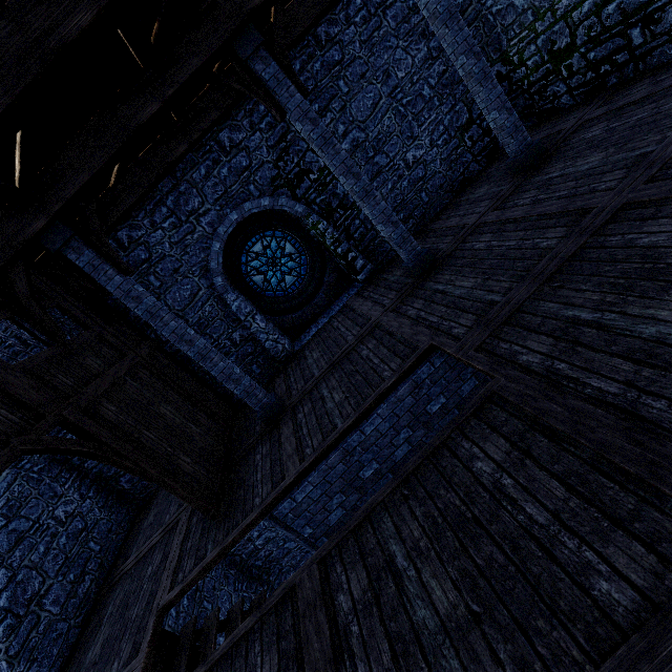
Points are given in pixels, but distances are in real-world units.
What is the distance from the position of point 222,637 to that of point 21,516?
589 cm

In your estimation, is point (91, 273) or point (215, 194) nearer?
point (91, 273)

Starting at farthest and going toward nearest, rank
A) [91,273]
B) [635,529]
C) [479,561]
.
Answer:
[91,273], [479,561], [635,529]

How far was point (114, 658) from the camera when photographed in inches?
206

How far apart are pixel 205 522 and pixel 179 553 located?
0.64m

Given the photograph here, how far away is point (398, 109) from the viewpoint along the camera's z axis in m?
9.09

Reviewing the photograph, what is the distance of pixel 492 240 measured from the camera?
6.21 m

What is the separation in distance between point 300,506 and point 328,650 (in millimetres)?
2439

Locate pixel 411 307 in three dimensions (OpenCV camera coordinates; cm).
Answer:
(149, -57, 668)

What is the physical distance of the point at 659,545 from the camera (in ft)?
6.43

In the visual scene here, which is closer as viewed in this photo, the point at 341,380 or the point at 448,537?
the point at 448,537

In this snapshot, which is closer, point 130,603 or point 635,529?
point 635,529

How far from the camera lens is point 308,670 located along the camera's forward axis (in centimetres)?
288

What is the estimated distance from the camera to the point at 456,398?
5.40 m

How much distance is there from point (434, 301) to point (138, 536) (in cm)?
914

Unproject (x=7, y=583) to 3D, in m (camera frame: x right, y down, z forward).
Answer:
(-6.38, 4.81, 6.53)

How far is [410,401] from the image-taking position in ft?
17.2

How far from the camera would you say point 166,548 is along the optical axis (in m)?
6.77

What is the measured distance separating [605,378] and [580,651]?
6.45ft

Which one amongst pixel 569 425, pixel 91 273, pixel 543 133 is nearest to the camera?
pixel 569 425

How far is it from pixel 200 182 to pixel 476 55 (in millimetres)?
6668

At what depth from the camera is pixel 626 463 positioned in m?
2.32

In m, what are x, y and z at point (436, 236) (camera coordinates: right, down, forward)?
(2.55, -2.52, 8.55)
